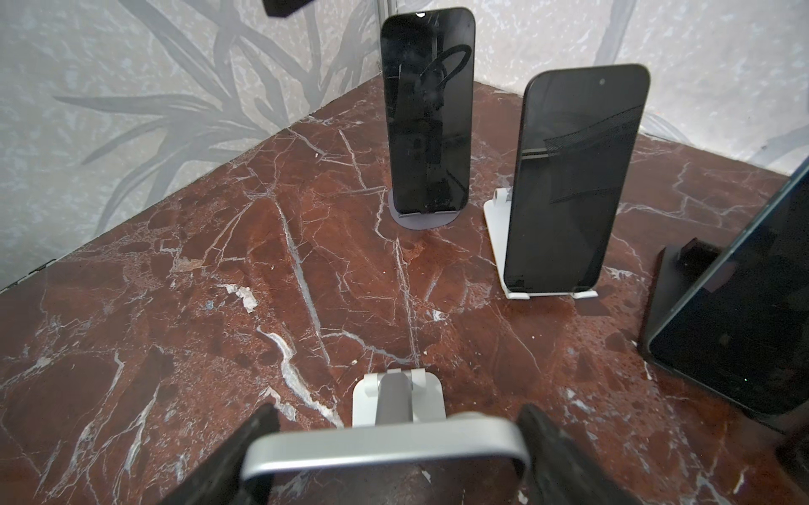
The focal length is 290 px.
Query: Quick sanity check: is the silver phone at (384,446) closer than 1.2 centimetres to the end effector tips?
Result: No.
